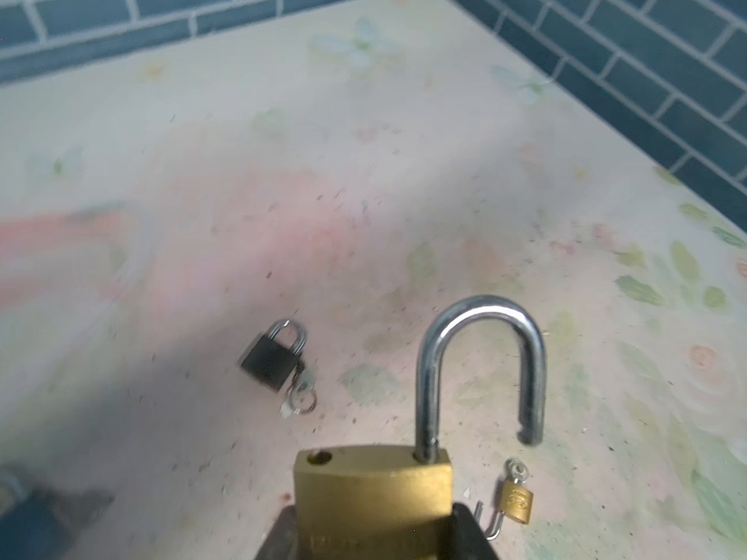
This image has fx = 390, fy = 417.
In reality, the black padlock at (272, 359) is 51 millimeters wide.
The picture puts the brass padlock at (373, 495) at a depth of 84 millimeters.
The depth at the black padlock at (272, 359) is 282 millimeters.
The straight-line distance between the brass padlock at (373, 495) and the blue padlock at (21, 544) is 240 millimeters.
